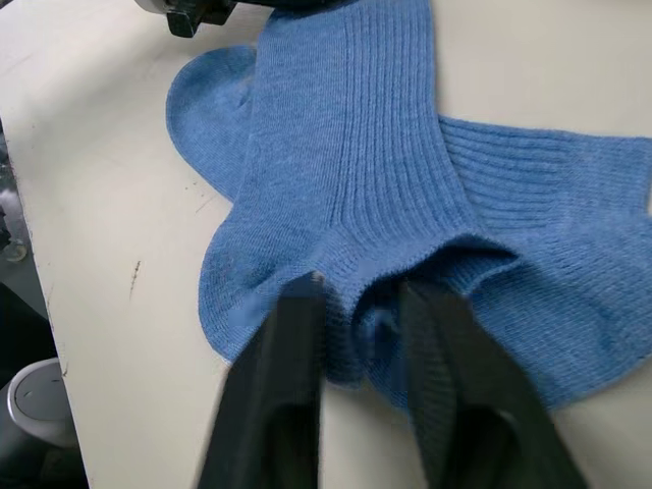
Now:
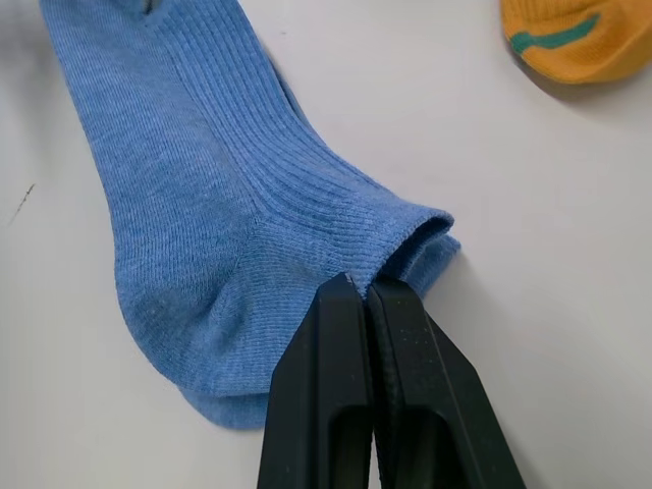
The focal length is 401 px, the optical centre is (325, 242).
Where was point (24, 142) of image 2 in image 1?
[116, 226]
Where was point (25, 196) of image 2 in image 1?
[134, 273]
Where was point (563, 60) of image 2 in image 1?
out of view
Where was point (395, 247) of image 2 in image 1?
moved
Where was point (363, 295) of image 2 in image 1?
on the gripper
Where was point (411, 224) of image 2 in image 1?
moved
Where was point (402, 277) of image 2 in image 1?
on the gripper
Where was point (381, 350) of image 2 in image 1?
on the gripper
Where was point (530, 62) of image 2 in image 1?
out of view
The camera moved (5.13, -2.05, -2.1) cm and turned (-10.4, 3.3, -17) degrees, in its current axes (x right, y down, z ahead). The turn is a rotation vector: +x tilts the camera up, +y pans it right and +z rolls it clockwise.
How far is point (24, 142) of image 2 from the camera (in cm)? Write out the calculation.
Match in image 1: (116, 226)
Lens distortion: small
Without the rotation = (116, 226) rotated by (10.4, -3.3, 17) degrees = (103, 82)
Disparity in x = 103 - 24 = 79 px
Pixels from centre = 103 - 325 = -222 px
Depth = (focal length * move right - pixels from centre * move ahead) / disparity = (401 * 5.13 - (-222) * (-2.1)) / 79 = (2057.13 - 466.2) / 79 = 1590.93 / 79 = 20.1 cm
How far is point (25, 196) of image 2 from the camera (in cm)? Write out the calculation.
Match in image 1: (134, 273)
Lens distortion: small
Without the rotation = (134, 273) rotated by (10.4, -3.3, 17) degrees = (112, 137)
Disparity in x = 112 - 25 = 87 px
Pixels from centre = 112 - 325 = -213 px
Depth = (focal length * move right - pixels from centre * move ahead) / disparity = (401 * 5.13 - (-213) * (-2.1)) / 87 = (2057.13 - 447.3) / 87 = 1609.83 / 87 = 18.5 cm
